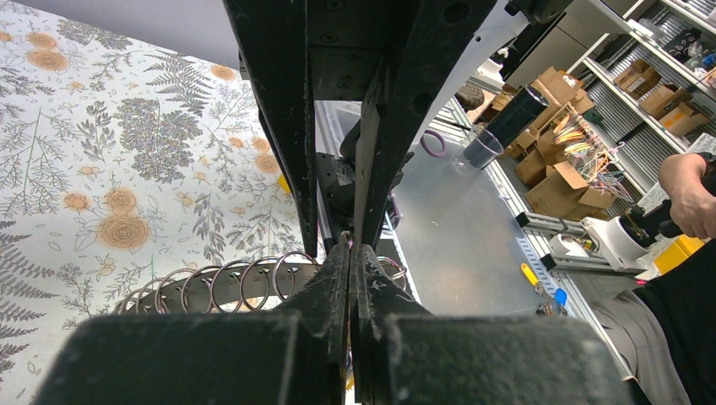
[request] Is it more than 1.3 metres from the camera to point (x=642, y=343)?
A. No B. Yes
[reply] A
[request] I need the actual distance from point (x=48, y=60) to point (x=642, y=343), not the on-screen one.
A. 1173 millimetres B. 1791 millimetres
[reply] A
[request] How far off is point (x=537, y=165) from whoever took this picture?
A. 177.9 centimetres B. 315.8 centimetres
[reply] B
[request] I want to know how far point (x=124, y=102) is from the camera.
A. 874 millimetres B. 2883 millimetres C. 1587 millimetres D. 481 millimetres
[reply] D
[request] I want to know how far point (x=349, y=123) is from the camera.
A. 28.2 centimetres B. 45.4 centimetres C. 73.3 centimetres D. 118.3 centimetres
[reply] C
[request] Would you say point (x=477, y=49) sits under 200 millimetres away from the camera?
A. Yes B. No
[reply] B
